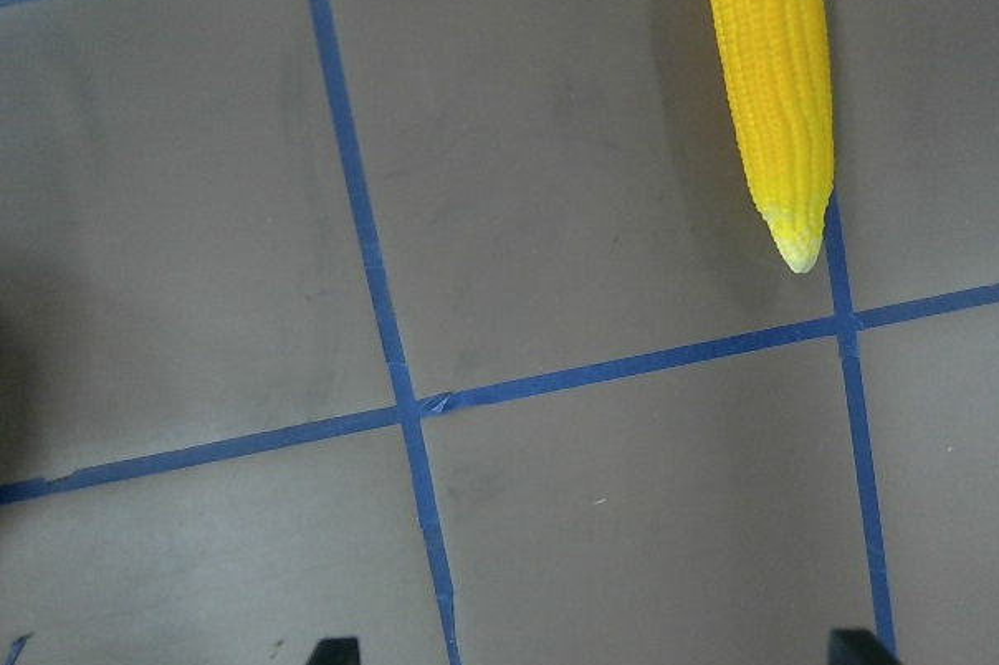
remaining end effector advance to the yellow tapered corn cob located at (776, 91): 21.2cm
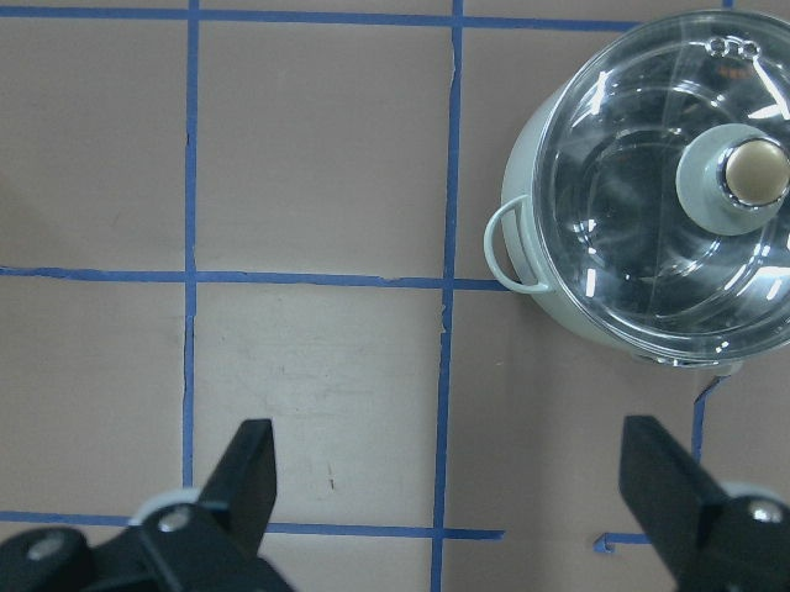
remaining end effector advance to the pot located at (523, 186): 27.4cm
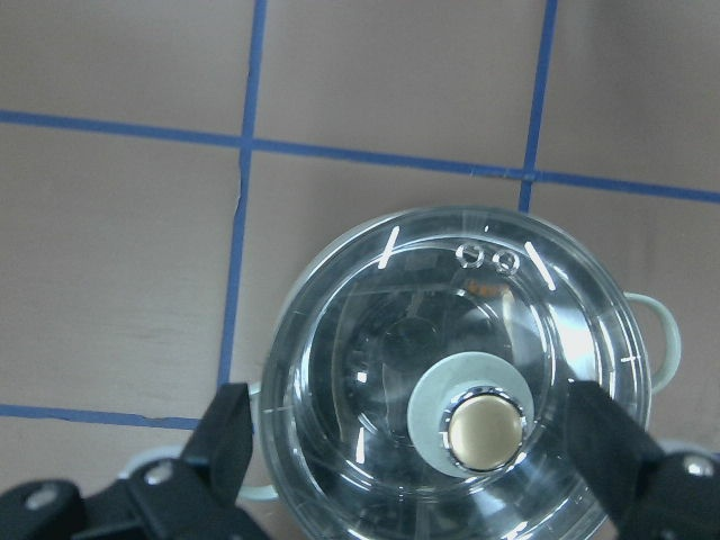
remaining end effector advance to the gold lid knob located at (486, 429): 9.3cm
